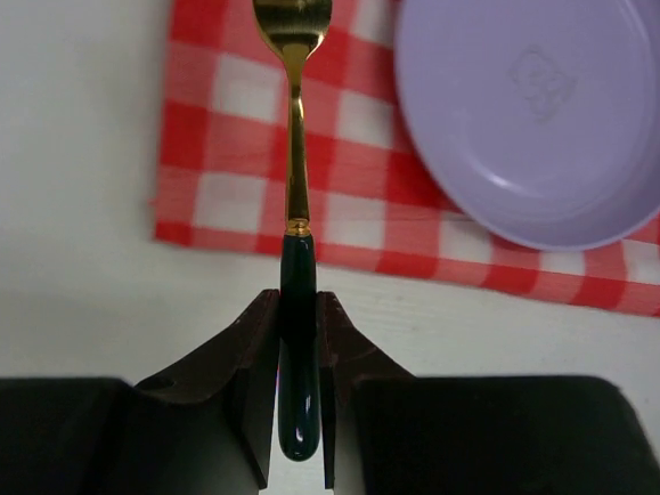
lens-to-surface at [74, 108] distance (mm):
214
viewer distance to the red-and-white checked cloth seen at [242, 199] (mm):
213
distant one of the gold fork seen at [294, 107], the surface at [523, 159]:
surface at [523, 159]
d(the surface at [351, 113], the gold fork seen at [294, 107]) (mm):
100
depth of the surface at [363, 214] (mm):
232
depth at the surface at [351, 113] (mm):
231
